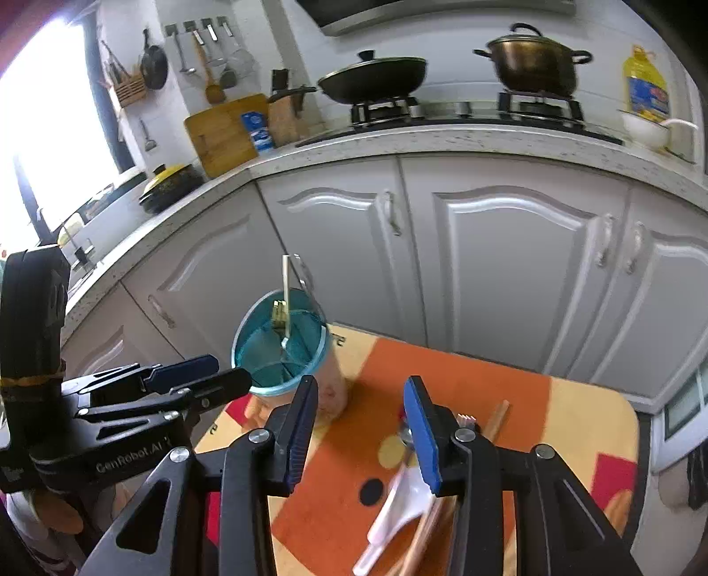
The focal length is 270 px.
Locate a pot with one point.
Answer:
(536, 62)

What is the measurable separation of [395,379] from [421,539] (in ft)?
0.692

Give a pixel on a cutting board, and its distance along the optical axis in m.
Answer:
[221,133], 0.765 m

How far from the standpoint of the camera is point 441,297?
0.661 meters

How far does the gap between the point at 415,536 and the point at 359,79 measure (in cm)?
85.4

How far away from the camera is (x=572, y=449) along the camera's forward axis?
0.692 feet

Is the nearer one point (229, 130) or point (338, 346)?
point (338, 346)

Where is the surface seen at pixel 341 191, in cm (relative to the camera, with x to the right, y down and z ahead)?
(-3.4, -28.2, 58.4)

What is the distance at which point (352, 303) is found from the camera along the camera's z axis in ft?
2.890

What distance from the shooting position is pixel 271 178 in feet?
2.146

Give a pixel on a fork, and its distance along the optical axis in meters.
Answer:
[467, 420], 0.280 meters

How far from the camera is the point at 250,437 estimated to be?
0.075 metres

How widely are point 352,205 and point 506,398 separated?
20.21 inches

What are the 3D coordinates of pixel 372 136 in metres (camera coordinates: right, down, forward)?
(0.029, -0.329, 0.428)

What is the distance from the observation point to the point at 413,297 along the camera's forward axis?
0.712m

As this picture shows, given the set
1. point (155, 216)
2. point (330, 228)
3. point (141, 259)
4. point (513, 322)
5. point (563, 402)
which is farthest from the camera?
point (155, 216)

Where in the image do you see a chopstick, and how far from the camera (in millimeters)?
[498, 419], 272 millimeters

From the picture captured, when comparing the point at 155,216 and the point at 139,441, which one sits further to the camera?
the point at 155,216

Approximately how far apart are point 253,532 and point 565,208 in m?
0.541

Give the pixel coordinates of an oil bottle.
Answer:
(644, 84)

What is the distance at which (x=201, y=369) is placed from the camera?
175 mm

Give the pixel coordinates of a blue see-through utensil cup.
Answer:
(283, 350)

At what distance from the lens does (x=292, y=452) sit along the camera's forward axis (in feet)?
0.250
